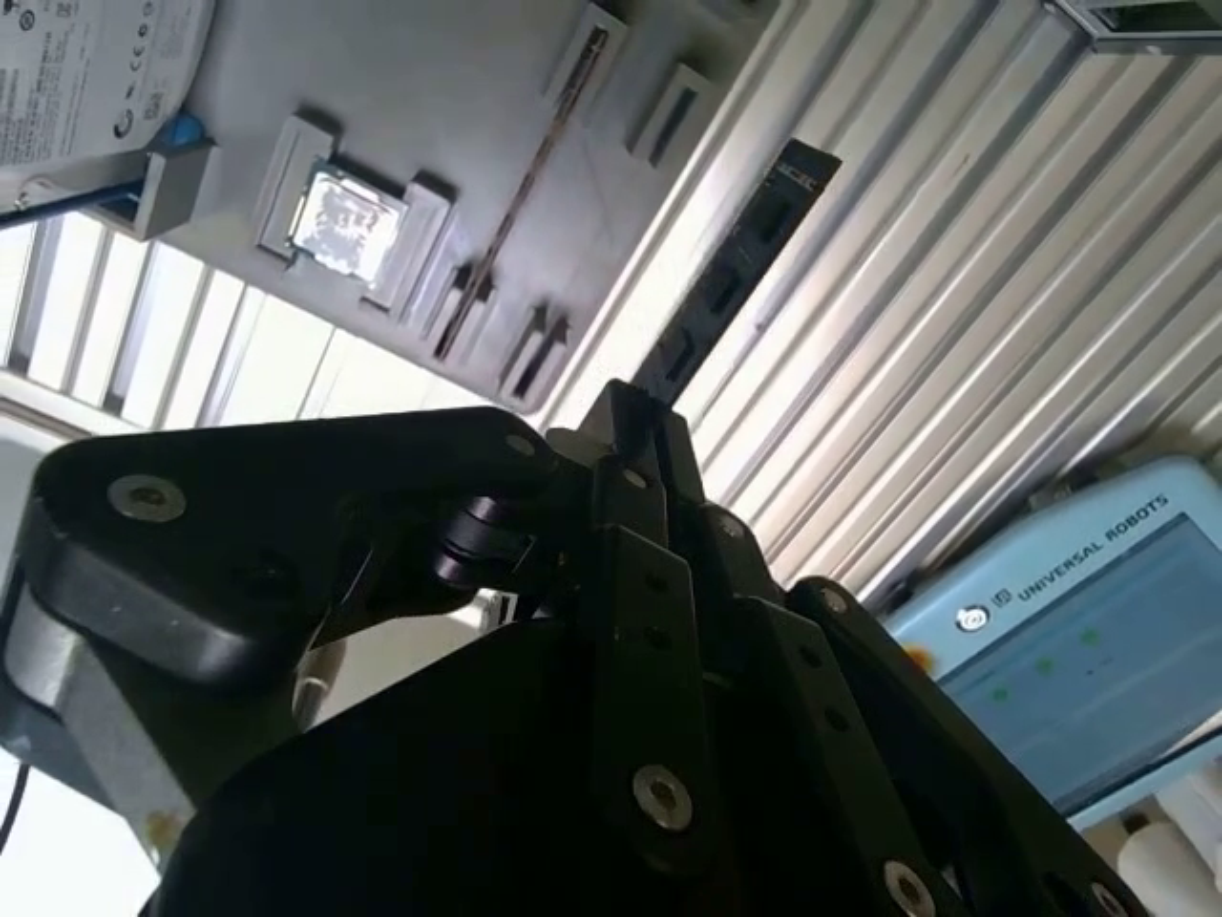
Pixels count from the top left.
the ram at 736,266 size along longest axis = 55 millimetres
depth to the ram at 736,266 = 144 millimetres
